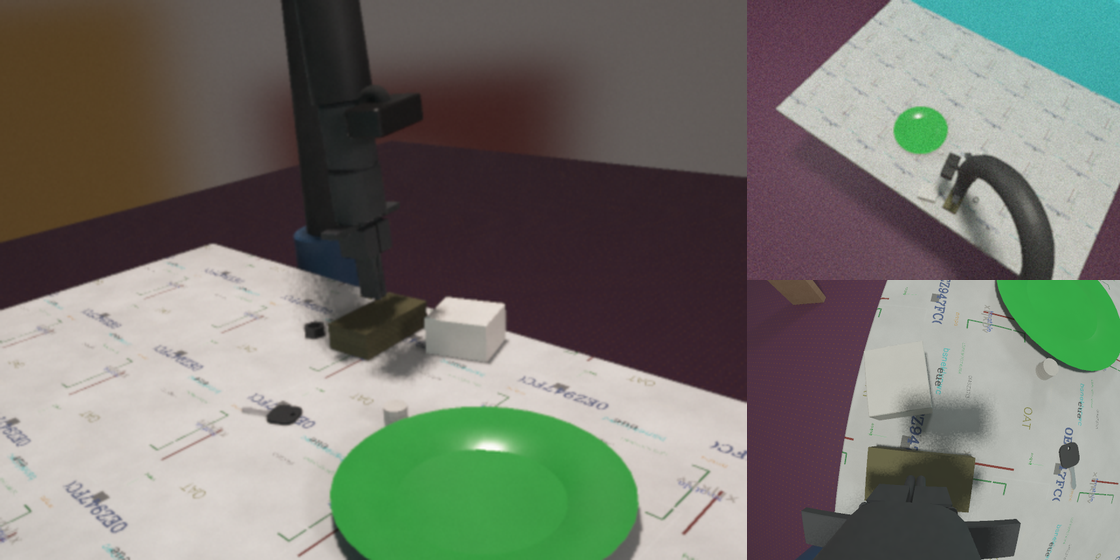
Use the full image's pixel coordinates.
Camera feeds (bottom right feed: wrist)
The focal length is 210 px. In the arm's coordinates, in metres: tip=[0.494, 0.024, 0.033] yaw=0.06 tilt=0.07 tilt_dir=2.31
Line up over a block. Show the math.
Block: pixel (925, 465)
Going straight down, the gripper lands at: (917, 485)
Offset right in the picture ≈ 0.006 m
Offset up in the picture ≈ 0.017 m
Picture right, in the arm's axes = (cos(yaw), sin(yaw)) = (cos(0.06), sin(0.06)) = (0.998, 0.060)
Picture up, in the arm's axes = (-sin(yaw), cos(yaw)) = (-0.060, 0.998)
Move = offset right × picture right + offset up × picture up = 0.006 × (0.998, 0.060) + 0.017 × (-0.060, 0.998) = (0.005, 0.017) m
Goal = tip + move = (0.494, 0.024) + (0.005, 0.017) = (0.499, 0.041) m
Distance to move = √(0.005² + 0.017²) = 0.018 m
Lined up to begin with (within 0.02 m)? 0.018 < 0.02, so yes
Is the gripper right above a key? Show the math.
Key: pixel (1070, 459)
Going straight down, the gripper lands at: (917, 485)
Offset right in the picture ≈ 0.157 m
Offset up in the picture ≈ 0.020 m
Picture right, in the arm's axes = (cos(yaw), sin(yaw)) = (cos(0.06), sin(0.06)) = (0.998, 0.060)
Picture up, in the arm's axes = (-sin(yaw), cos(yaw)) = (-0.060, 0.998)
Move = offset right × picture right + offset up × picture up = 0.157 × (0.998, 0.060) + 0.020 × (-0.060, 0.998) = (0.155, 0.029) m
Goal = tip + move = (0.494, 0.024) + (0.155, 0.029) = (0.649, 0.053) m
Distance to move = √(0.155² + 0.029²) = 0.158 m
Lined up (within 0.02 m)? 0.158 ≥ 0.02, so no
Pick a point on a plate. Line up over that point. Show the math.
Plate: pixel (1065, 315)
Going straight down, the gripper lands at: (917, 485)
Offset right in the picture ≈ 0.169 m
Offset up in the picture ≈ 0.188 m
Picture right, in the arm's axes = (cos(yaw), sin(yaw)) = (cos(0.06), sin(0.06)) = (0.998, 0.060)
Picture up, in the arm's axes = (-sin(yaw), cos(yaw)) = (-0.060, 0.998)
Move = offset right × picture right + offset up × picture up = 0.169 × (0.998, 0.060) + 0.188 × (-0.060, 0.998) = (0.157, 0.198) m
Goal = tip + move = (0.494, 0.024) + (0.157, 0.198) = (0.651, 0.222) m
Distance to move = √(0.157² + 0.198²) = 0.253 m
Lined up to begin with (within 0.02 m)? 0.253 ≥ 0.02, so no
